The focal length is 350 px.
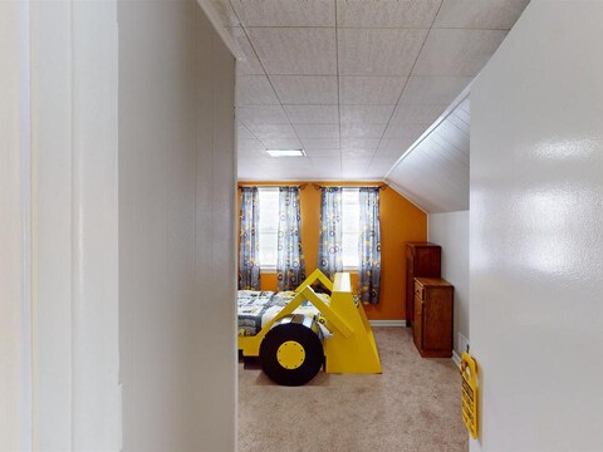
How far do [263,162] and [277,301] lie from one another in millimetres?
1712

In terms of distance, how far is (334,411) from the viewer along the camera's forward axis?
279 cm

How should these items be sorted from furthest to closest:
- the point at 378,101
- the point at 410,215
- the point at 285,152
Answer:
the point at 410,215 → the point at 285,152 → the point at 378,101

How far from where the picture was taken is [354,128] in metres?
2.32

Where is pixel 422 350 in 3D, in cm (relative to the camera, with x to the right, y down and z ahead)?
(137, 141, 377)

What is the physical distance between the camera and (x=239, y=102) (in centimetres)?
187

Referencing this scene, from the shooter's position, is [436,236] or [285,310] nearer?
[285,310]

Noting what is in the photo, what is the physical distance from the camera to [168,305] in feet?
2.53

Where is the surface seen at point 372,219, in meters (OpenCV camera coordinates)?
(1.08, -0.10, 5.08)

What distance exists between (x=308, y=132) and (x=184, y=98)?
5.61ft

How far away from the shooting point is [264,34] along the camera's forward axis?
117 centimetres

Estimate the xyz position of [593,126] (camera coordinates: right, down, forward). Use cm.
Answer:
(49, -17, 53)

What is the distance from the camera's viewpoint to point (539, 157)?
27.1 inches

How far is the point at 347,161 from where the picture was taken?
3.60m

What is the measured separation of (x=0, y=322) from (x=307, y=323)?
3102mm

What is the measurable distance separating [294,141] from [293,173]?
1844mm

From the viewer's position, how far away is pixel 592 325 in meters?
0.53

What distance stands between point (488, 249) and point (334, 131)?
64.8 inches

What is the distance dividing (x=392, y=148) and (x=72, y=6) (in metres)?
2.75

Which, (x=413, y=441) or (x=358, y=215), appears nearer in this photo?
(x=413, y=441)

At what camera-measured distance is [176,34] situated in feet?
2.60

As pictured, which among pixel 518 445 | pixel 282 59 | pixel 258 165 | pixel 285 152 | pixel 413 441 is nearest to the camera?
pixel 518 445
